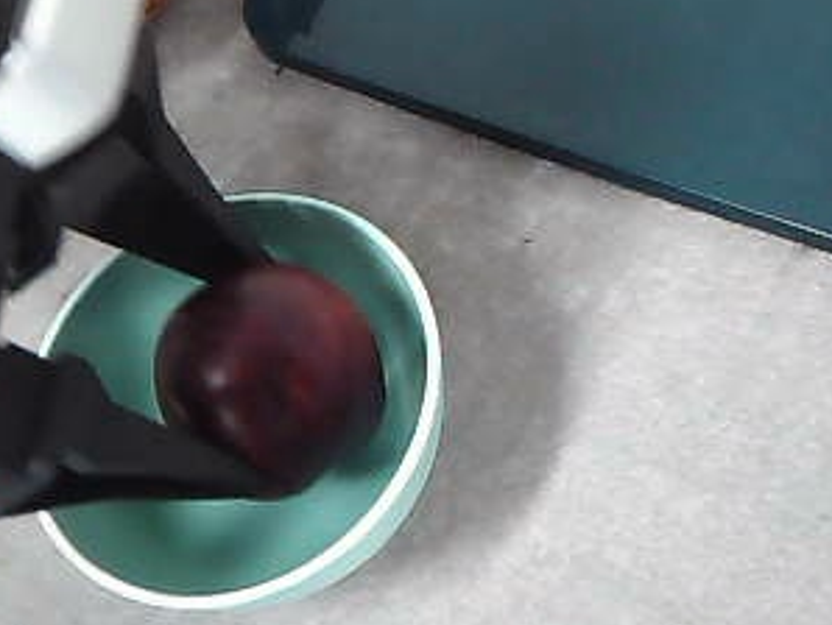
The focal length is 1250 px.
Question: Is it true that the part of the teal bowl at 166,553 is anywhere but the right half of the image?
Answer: Yes.

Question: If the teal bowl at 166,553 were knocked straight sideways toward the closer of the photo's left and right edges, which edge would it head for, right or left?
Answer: Left.

